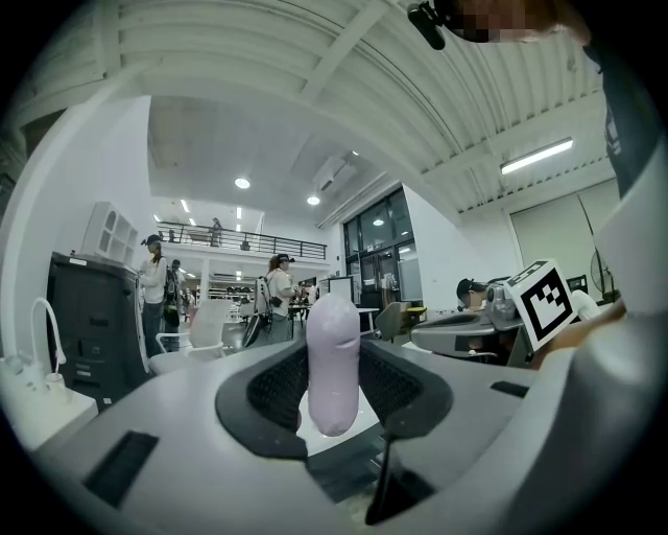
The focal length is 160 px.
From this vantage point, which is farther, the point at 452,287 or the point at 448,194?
the point at 452,287

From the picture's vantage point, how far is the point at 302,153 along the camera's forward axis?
174.91 inches

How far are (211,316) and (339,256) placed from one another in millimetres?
5869

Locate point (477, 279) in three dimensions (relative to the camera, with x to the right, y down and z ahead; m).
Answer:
(3.122, 0.306, 2.664)

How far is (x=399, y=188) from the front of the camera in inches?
195.00

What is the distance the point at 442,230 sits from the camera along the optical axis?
11.151ft

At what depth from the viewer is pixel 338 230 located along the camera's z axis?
6.915 metres

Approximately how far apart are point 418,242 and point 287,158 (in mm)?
4914

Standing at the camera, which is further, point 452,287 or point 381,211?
point 381,211

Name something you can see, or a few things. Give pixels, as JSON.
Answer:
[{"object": "soap", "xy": [334, 359]}]

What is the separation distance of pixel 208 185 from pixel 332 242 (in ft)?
19.309

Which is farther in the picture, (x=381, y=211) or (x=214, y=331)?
(x=381, y=211)

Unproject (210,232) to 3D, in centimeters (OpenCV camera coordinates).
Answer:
(-477.9, -128.9, 521.0)

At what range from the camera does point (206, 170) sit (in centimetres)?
437.8

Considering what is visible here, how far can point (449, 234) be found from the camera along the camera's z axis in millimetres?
3245

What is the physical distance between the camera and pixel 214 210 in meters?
5.812

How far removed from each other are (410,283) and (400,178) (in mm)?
3448

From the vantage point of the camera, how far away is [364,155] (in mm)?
1440
